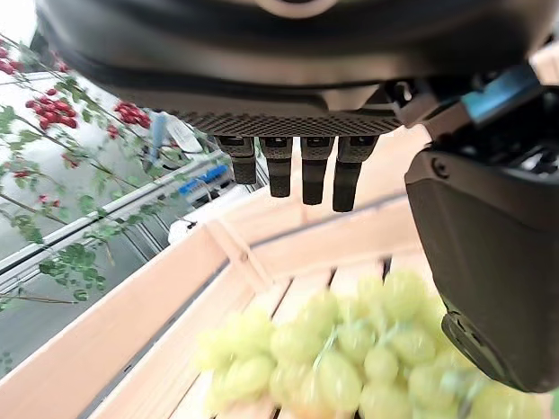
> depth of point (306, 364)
17 cm.
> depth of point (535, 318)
6 cm.
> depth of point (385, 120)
7 cm.
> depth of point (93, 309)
29 cm.
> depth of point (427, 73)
5 cm.
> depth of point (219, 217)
38 cm.
